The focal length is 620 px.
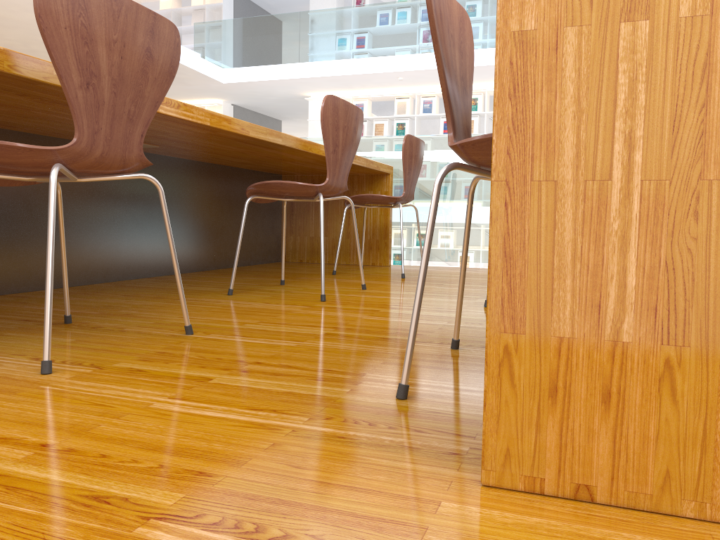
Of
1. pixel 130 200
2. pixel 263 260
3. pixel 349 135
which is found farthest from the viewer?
pixel 263 260

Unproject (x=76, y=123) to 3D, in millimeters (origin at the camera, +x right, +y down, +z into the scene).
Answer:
(-521, -270, 1149)

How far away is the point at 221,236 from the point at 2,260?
1.35 meters

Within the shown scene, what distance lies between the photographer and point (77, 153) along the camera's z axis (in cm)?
117

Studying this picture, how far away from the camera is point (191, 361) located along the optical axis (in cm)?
118

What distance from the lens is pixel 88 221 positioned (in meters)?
2.45

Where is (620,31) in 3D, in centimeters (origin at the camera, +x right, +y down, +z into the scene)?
(24, -22, 57)

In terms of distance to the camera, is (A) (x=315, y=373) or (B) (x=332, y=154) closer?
(A) (x=315, y=373)

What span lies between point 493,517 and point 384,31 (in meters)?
8.89

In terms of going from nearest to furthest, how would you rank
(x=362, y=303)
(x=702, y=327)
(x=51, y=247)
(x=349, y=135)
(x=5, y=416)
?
(x=702, y=327)
(x=5, y=416)
(x=51, y=247)
(x=362, y=303)
(x=349, y=135)

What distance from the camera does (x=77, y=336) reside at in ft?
4.61

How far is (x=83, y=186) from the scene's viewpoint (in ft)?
7.94

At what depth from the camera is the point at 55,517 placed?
1.84 feet

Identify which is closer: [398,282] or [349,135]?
[349,135]

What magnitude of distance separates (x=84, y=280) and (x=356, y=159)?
143 centimetres

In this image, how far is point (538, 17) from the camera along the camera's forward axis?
590 mm

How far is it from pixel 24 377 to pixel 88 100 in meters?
0.51

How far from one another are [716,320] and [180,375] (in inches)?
32.4

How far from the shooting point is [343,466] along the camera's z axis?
2.25 ft

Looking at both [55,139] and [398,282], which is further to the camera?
[398,282]

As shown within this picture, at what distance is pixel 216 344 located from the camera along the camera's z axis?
134cm

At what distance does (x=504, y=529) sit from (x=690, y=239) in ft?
1.01

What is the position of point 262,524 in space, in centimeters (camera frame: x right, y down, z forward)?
(-9, 23, 55)
